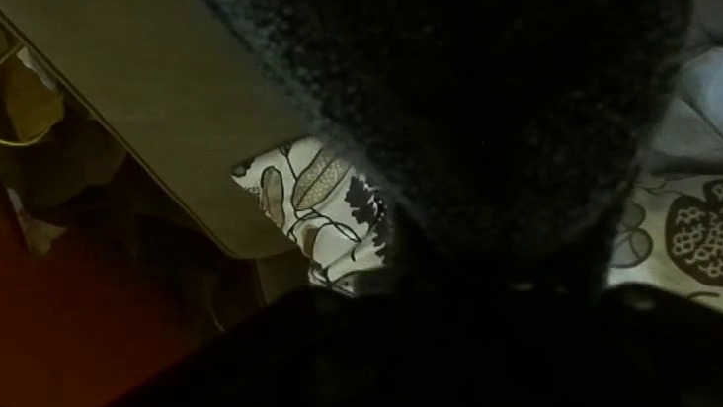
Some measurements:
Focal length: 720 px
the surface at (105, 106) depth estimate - 27.5in
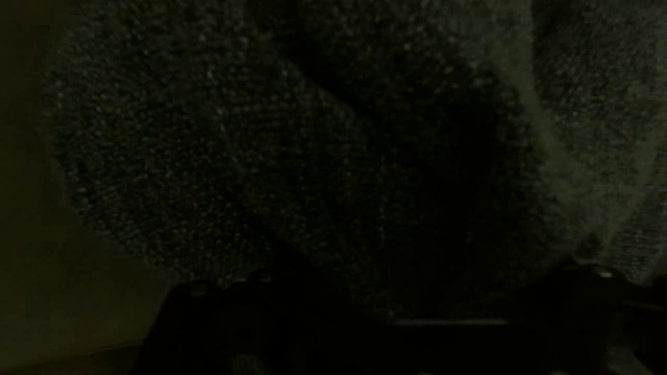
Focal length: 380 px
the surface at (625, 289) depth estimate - 4.3in
